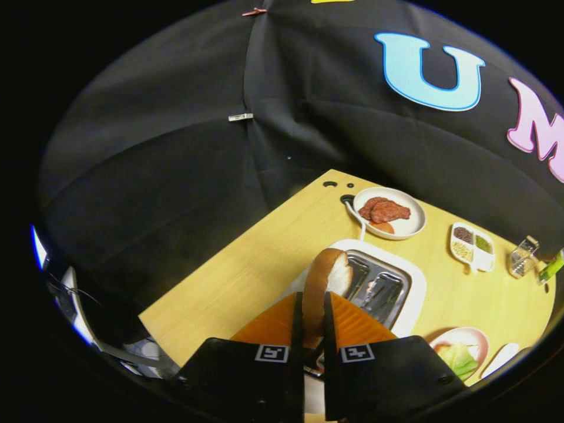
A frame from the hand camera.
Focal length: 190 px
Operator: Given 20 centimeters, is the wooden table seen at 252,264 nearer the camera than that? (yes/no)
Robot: no
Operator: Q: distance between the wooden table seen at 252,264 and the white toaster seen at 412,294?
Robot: 29.6 centimeters
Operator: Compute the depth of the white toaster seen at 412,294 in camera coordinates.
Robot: 13.4 centimeters
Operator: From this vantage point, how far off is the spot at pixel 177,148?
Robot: 52.3 centimeters
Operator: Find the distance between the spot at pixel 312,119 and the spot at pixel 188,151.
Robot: 45.5 centimeters
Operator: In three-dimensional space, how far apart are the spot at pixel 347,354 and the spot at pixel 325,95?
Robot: 72.6 centimeters
